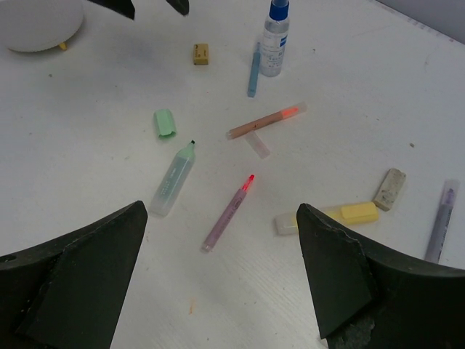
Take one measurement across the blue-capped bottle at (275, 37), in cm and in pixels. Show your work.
Real size: about 3.2 cm
Edges: (262, 35), (286, 40)
Apparent size = sqrt((286 - 262)^2 + (40 - 35)^2) = 25 px
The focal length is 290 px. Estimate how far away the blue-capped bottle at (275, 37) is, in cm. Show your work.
Distance = focal length * real size / apparent size = 290 * 3.2 / 25 = 37.1 cm
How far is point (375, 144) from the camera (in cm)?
37.6
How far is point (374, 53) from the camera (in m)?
0.448
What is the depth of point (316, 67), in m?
0.434
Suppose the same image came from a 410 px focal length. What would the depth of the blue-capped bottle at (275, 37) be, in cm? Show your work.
Distance = focal length * real size / apparent size = 410 * 3.2 / 25 = 52.5 cm
